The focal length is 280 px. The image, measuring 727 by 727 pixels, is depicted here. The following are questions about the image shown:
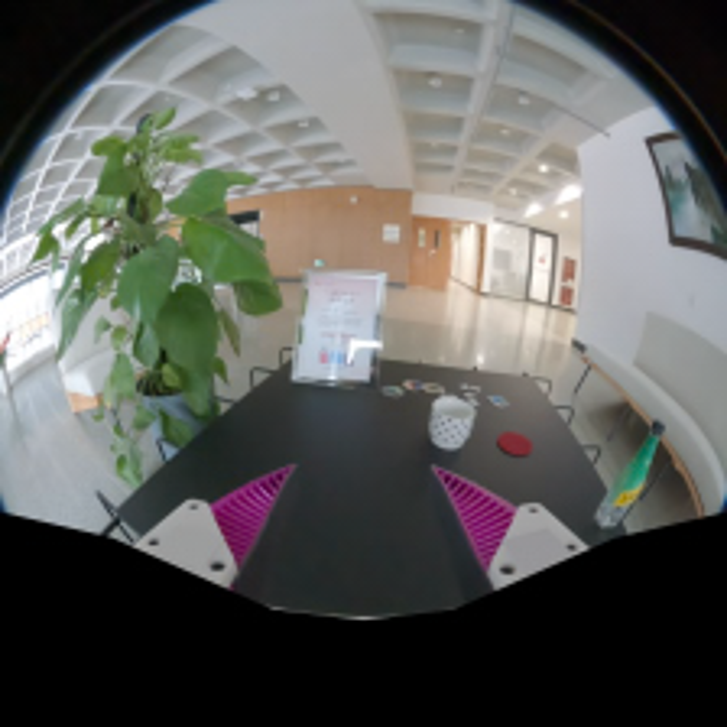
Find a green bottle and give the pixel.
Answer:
[634,472]

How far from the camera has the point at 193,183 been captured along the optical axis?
0.52 meters

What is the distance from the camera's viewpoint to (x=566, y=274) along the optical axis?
663.0 centimetres

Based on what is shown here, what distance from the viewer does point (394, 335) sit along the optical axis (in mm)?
2968

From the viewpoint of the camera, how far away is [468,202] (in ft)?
21.64

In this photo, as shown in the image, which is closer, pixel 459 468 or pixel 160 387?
pixel 459 468

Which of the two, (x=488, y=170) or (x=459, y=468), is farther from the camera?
(x=488, y=170)

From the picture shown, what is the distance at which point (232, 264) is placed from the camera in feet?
1.78

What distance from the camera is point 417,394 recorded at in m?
0.79

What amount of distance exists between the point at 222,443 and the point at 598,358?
2119 millimetres

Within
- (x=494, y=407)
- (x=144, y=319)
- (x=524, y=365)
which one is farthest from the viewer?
(x=524, y=365)

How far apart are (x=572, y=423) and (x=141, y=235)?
2115mm

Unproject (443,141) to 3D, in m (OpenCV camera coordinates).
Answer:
(1.290, -3.604, 3.404)

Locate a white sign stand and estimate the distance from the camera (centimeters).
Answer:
(339, 322), 79.9 centimeters

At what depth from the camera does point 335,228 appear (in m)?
7.29

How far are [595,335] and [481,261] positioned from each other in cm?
517.9

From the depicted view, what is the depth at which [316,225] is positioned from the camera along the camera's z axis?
24.091 feet

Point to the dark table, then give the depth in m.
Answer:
(342,472), 0.478 m

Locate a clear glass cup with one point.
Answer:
(452, 420)

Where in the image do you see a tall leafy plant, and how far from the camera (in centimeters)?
(157, 261), 42.2 centimeters

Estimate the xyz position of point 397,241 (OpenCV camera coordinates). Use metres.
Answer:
(0.917, -3.274, 7.181)

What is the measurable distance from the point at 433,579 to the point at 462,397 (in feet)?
1.86
